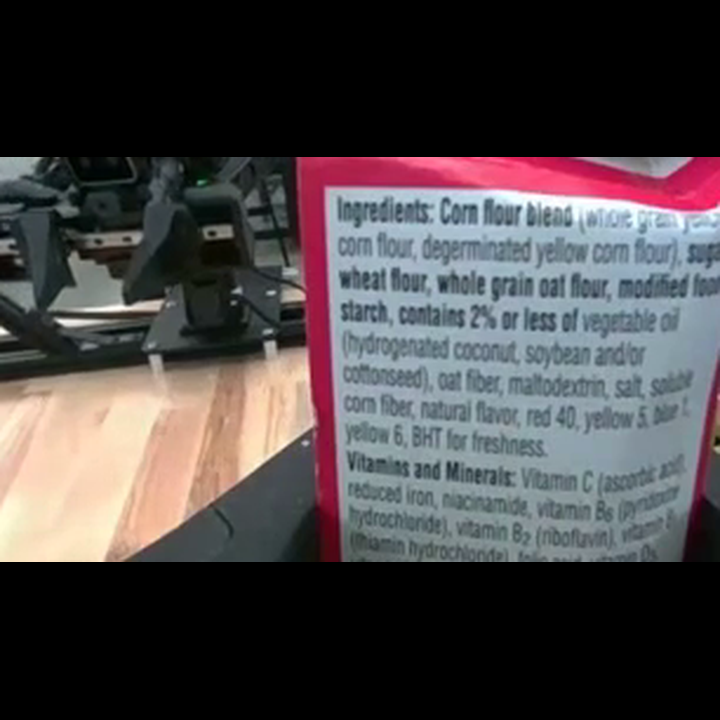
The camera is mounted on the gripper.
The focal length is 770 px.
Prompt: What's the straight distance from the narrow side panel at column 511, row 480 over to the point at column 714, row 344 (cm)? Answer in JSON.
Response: {"result_cm": 2.2}

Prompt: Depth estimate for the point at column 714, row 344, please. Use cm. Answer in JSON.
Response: {"result_cm": 6.5}

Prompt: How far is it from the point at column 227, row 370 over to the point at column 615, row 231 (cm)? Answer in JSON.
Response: {"result_cm": 71.6}

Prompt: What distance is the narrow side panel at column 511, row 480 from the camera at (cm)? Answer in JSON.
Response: {"result_cm": 7.1}

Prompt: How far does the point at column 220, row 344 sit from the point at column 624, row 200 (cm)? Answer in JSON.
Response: {"result_cm": 71.1}

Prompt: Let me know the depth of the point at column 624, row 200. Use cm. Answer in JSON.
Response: {"result_cm": 6.0}

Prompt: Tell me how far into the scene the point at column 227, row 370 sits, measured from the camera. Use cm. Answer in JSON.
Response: {"result_cm": 76.0}

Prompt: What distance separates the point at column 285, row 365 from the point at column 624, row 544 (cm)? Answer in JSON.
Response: {"result_cm": 69.0}

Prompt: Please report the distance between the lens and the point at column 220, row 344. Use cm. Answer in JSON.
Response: {"result_cm": 75.3}

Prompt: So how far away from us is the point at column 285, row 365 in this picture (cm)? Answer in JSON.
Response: {"result_cm": 75.5}

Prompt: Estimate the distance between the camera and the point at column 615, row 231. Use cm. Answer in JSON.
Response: {"result_cm": 6.0}

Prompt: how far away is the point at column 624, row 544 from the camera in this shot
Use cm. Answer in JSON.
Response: {"result_cm": 7.1}

